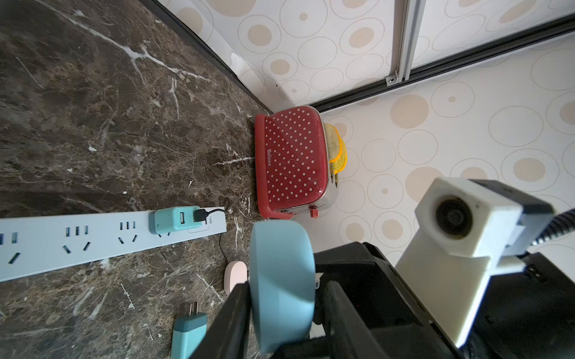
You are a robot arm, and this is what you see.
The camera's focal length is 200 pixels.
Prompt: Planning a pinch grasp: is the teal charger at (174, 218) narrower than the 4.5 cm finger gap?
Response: yes

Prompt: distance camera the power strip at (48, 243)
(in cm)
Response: approx. 16.8 cm

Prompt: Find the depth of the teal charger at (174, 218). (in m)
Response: approx. 0.226 m

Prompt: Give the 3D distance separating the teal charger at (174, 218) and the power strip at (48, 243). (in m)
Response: approx. 0.094 m

